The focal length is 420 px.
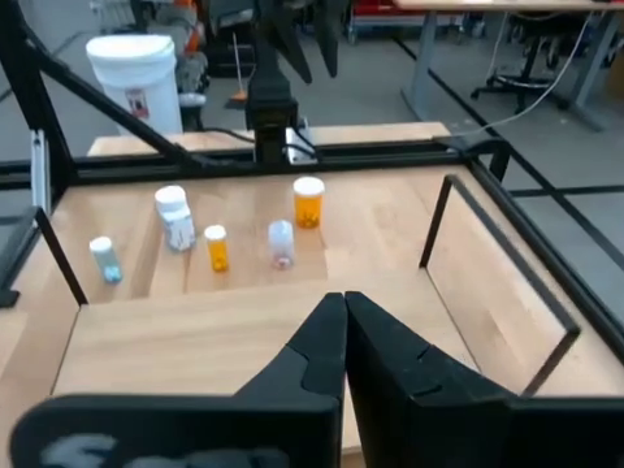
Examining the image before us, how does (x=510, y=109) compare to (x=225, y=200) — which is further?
(x=510, y=109)

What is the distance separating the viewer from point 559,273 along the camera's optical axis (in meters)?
0.565

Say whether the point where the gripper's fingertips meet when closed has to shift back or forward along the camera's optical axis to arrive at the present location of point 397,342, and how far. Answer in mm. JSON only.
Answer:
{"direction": "back", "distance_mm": 34}

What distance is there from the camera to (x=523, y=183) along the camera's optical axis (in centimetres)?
243.0

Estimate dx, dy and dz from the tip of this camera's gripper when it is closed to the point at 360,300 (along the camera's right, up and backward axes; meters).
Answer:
(0.004, 0.004, 0.010)

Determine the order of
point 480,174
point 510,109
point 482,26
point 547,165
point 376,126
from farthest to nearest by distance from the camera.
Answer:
point 482,26 → point 510,109 → point 547,165 → point 376,126 → point 480,174

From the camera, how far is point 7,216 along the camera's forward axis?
6.987 feet

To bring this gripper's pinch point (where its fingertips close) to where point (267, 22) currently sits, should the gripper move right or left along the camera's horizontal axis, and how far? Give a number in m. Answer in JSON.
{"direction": "left", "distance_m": 0.053}

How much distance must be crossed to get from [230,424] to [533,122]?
3.517m

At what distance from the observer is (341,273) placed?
22.53 inches

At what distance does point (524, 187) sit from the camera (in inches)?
94.69

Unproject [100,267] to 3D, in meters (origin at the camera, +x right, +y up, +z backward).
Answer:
(-0.274, -0.043, -0.535)

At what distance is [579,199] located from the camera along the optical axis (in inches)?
91.32

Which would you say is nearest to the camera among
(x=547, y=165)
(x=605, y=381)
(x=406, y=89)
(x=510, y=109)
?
(x=605, y=381)

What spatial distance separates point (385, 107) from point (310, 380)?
3.385 metres

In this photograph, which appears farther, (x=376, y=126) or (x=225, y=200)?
(x=376, y=126)

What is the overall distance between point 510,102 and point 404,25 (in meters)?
1.815

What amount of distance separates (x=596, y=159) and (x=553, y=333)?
2.696m

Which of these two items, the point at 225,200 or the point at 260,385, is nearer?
the point at 260,385

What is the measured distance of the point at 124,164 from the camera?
75.2 centimetres

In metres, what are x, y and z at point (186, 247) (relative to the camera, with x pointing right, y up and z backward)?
(-0.182, -0.020, -0.603)

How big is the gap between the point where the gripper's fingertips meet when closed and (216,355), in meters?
0.338

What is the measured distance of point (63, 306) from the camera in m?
0.516

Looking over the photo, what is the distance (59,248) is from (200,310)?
0.506ft

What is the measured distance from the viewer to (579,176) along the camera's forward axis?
8.242 ft

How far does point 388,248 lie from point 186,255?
0.951 feet

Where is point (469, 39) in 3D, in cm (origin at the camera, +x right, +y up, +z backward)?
(172.2, 212.2, -462.2)
